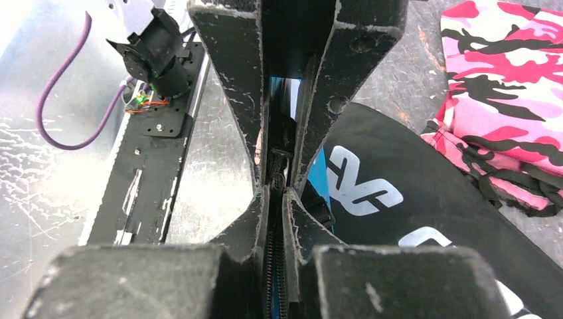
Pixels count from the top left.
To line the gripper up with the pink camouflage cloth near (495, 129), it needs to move eleven inches right.
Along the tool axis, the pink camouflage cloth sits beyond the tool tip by seven inches.
